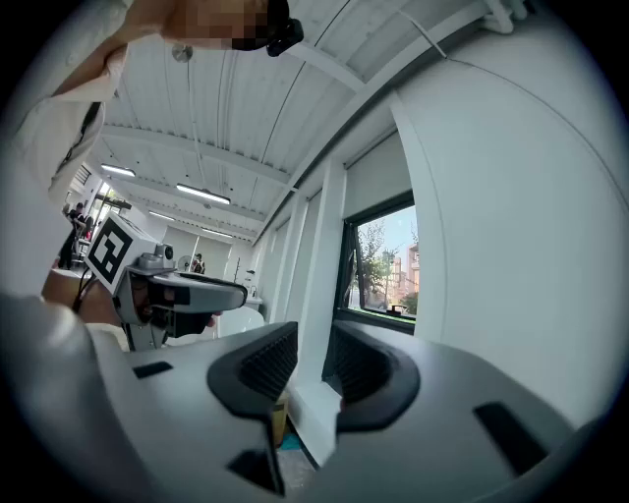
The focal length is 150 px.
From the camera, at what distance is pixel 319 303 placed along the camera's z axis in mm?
1100

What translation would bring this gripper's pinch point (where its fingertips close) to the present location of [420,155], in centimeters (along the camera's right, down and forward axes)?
(50.2, -48.4, 43.2)

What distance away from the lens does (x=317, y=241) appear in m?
1.205

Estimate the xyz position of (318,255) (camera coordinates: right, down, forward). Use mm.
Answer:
(36, 66, 1163)

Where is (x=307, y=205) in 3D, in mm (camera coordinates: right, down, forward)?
(-114, -657, 2266)

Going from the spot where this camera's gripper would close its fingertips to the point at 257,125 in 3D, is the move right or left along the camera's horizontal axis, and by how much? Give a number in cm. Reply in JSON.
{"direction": "left", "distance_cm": 68.1}

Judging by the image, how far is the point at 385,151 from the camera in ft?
3.425

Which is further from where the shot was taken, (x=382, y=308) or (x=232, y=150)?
(x=232, y=150)

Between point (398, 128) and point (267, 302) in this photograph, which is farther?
point (267, 302)

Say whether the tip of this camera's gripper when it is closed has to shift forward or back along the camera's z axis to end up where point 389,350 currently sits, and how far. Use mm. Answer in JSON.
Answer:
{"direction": "back", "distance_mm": 51}

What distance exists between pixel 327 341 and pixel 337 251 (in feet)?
2.473

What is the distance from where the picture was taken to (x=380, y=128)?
1.030 m

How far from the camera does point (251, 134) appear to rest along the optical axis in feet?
5.118

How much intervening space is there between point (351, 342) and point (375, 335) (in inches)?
0.61

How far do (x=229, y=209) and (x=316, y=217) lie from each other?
272.6 centimetres

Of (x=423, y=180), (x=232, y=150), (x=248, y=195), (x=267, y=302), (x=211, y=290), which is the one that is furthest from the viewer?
(x=248, y=195)

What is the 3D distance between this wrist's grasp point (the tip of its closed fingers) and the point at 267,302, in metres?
2.764

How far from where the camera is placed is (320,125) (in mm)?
1381

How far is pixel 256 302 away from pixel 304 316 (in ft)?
6.459

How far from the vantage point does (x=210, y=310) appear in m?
0.126

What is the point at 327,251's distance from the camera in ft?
3.984

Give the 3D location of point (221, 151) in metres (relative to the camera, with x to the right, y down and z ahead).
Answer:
(-1.389, -1.437, 1.770)

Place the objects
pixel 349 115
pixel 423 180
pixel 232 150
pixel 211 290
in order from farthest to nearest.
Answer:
pixel 232 150 → pixel 349 115 → pixel 423 180 → pixel 211 290

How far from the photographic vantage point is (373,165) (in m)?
1.142

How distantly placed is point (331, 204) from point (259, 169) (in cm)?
146.2

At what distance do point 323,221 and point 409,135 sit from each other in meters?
0.868

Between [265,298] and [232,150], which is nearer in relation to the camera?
[232,150]
